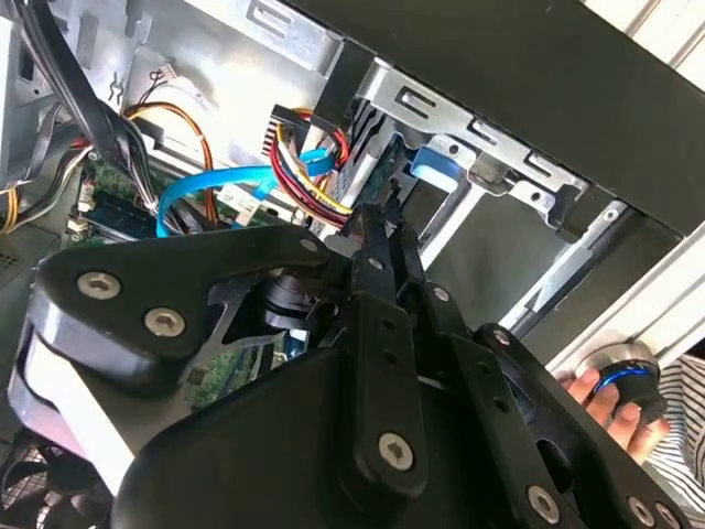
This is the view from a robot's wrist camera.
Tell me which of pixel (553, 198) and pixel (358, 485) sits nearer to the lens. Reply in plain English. Weighing pixel (553, 198) against pixel (358, 485) for camera distance, the nearer is pixel (358, 485).
